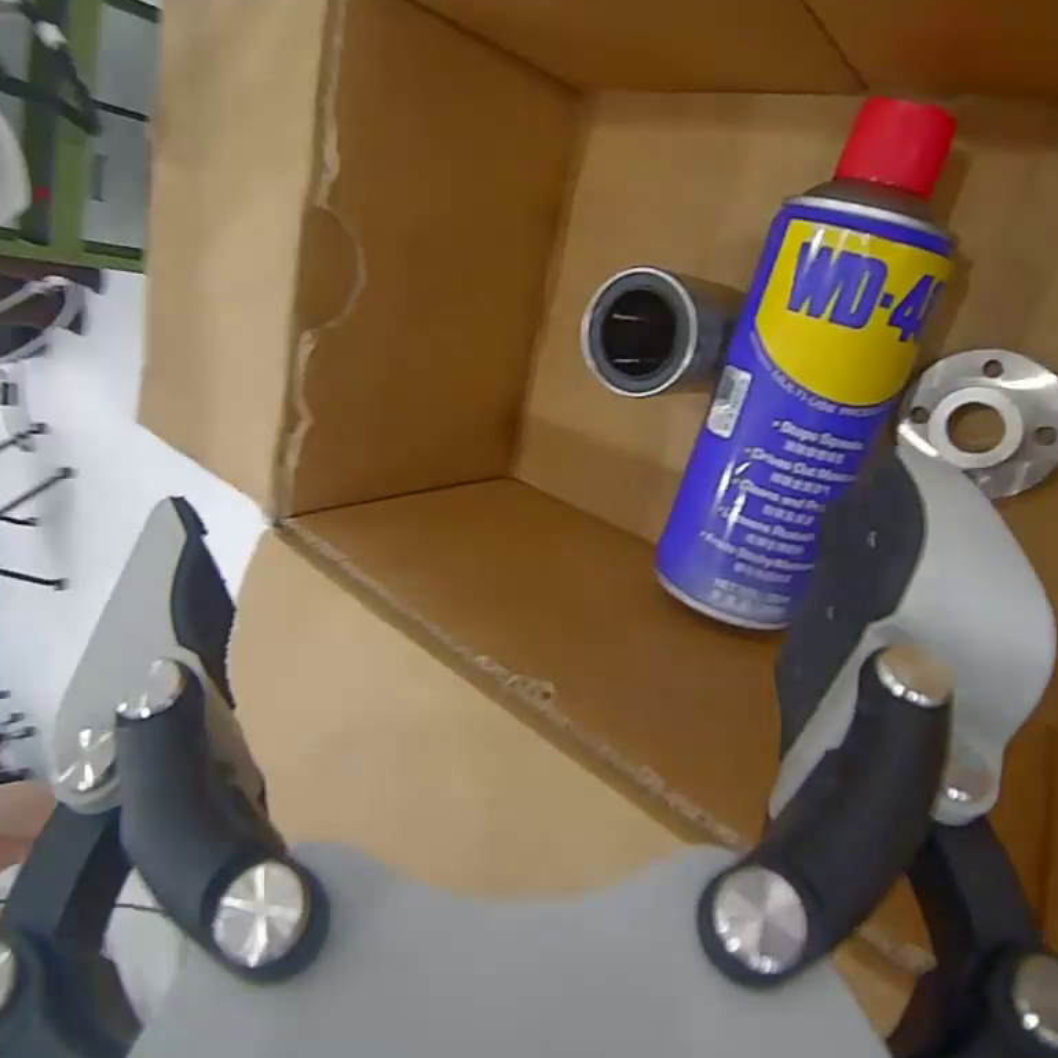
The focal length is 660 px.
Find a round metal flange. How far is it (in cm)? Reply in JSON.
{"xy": [987, 420], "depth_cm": 24.0}
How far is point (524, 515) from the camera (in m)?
0.342
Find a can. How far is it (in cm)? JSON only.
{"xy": [827, 384], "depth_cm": 22.7}
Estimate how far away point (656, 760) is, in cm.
18.3
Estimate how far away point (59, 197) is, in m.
1.391
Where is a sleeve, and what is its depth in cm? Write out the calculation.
Position in the image: (644, 333)
Opposite edges: (641, 396), (673, 271)
Size in the image = sqrt((673 - 641)^2 + (396 - 271)^2) = 129 px
True size ≈ 5.0 cm
Depth = focal length * true size / size in the image = 660 * 5.0 / 129 = 25.6 cm
